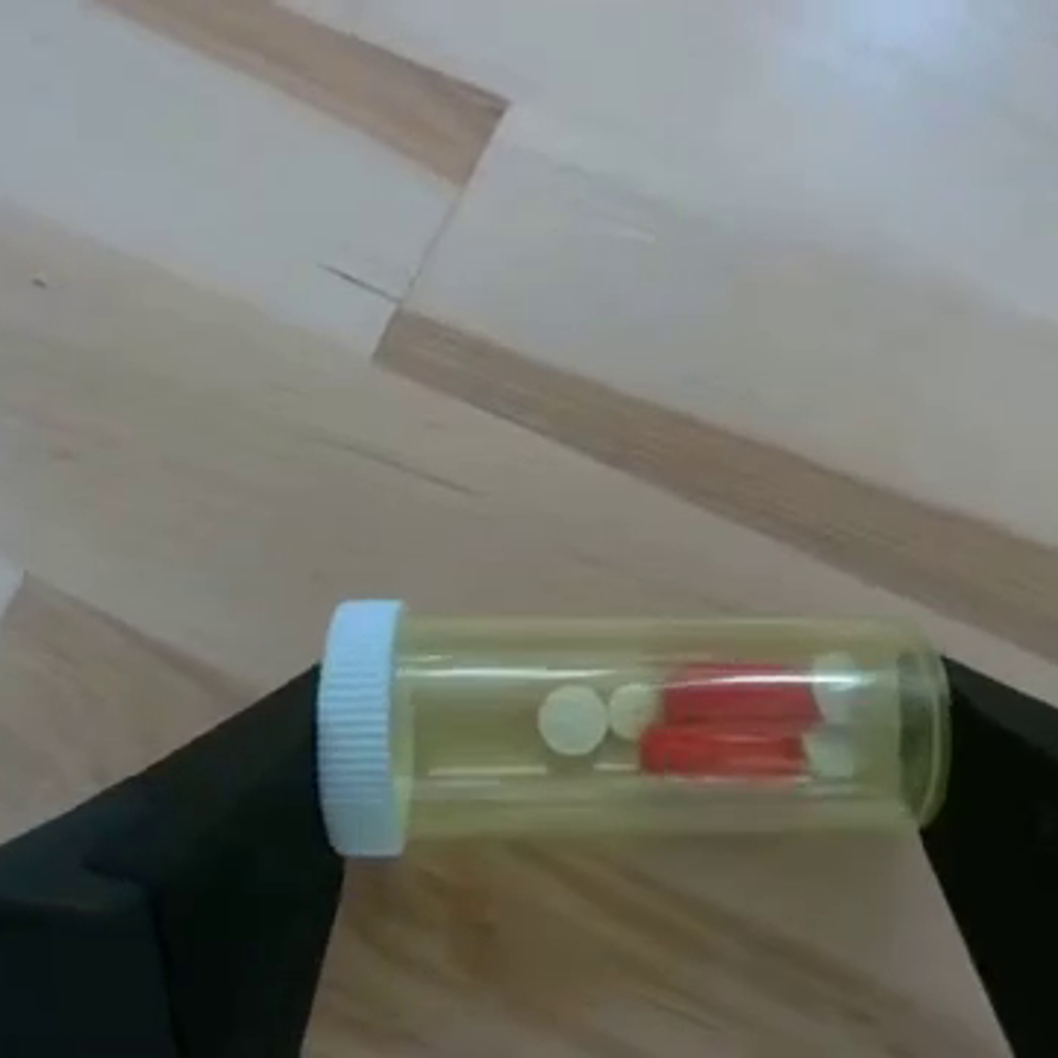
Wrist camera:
The yellow bottle located at (636, 724) is how far from the camera? Use mm. Digits only. 92
Say the depth of the ribbed white cap located at (365, 724). Use mm. Digits only. 91
Okay, and how long is the ribbed white cap located at (365, 724)? Use mm. Digits only. 25
